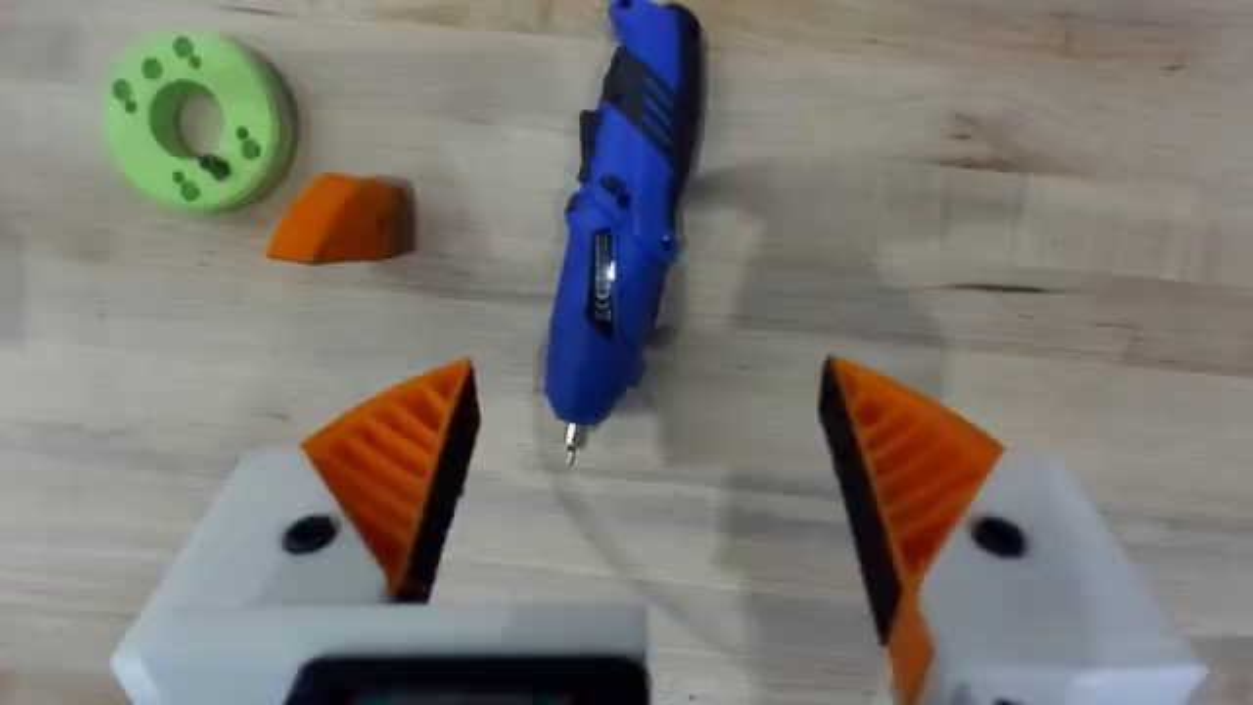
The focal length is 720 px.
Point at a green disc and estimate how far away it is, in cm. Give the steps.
Location: (177, 67)
Opposite edges: (106, 121), (292, 121)
Apparent span = 292 − 106 = 186 px
Real span ≈ 9.0 cm
Depth = focal length × real span / apparent span = 720 × 9.0 / 186 = 34.8 cm
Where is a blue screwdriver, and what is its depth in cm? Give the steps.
Location: (641, 128)
Opposite edges: (568, 224), (680, 243)
Apparent span = √((680 − 568)² + (243 − 224)²) = 114 px
Real span ≈ 5.4 cm
Depth = focal length × real span / apparent span = 720 × 5.4 / 114 = 34.1 cm
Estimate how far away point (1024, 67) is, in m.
0.351
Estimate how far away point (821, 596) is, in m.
0.393
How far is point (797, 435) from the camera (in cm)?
38.1
